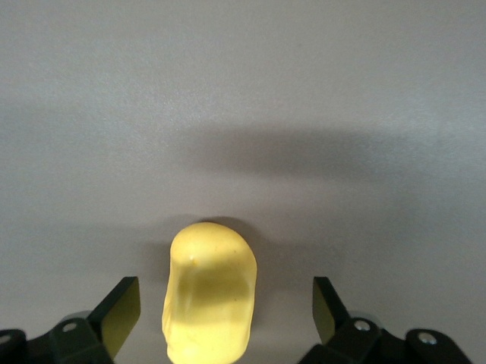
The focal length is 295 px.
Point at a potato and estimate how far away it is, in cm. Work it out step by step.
Position in the image: (210, 292)
Edge pixels: (166, 289), (255, 300)
Size in pixels = sqrt((255 - 166)**2 + (300 - 289)**2) = 90 px
Physical size ~ 5.0 cm
Distance from the camera = focal length * physical size / size in pixels = 295 * 5.0 / 90 = 16.4 cm
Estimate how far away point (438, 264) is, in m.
0.197
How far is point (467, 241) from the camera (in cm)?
19.4
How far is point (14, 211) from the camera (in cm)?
19.0
